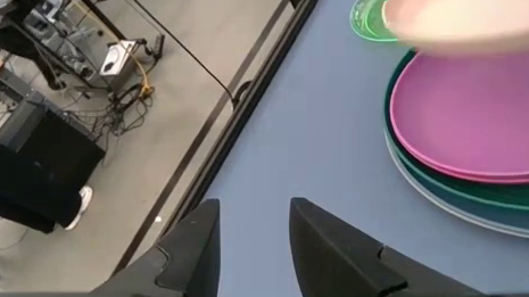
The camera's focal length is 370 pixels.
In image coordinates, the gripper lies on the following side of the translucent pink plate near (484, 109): left.
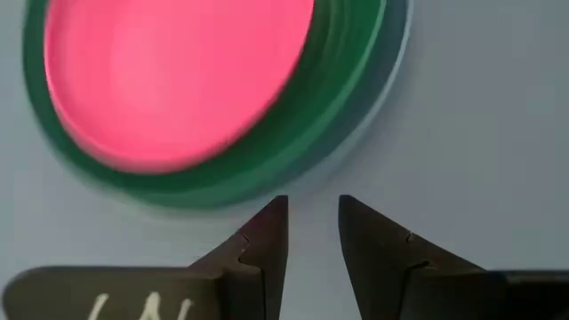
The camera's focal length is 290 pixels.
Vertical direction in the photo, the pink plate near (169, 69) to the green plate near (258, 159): down.
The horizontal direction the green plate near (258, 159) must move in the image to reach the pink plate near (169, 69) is left.
